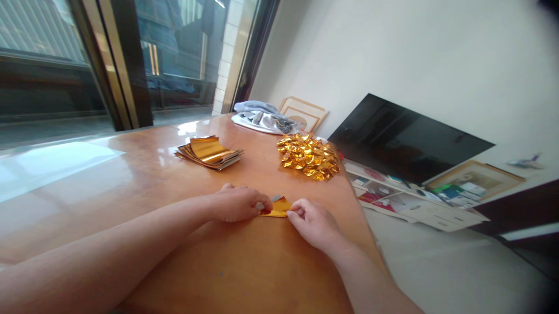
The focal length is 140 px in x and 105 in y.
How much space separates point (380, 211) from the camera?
1.692 metres

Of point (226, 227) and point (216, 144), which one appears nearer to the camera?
point (226, 227)

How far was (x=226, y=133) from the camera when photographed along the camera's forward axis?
55.56 inches

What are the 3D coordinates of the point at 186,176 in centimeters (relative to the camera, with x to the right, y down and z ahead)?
(-23.6, 5.1, 34.6)

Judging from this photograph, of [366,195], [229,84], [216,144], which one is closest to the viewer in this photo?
[216,144]

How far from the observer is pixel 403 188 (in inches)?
59.19

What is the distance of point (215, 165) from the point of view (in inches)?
15.17

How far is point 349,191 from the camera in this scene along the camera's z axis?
525mm

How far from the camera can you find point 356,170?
144.6cm

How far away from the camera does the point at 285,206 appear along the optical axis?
353mm

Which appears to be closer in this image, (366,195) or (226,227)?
(226,227)

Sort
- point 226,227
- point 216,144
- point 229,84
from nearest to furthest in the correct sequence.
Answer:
point 226,227
point 216,144
point 229,84

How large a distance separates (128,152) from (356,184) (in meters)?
1.761

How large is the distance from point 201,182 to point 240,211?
0.179 m

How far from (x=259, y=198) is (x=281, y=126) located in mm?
740

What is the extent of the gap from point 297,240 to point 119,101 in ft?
3.009

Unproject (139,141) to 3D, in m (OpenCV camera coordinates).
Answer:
(-0.417, -0.078, 0.413)

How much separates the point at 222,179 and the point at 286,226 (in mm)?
222

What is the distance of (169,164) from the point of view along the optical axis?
360 millimetres

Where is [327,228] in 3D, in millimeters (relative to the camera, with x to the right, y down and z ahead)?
(84, 160, 250)

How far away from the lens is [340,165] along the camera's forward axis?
74.4 cm

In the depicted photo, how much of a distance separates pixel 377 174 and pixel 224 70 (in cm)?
199.8
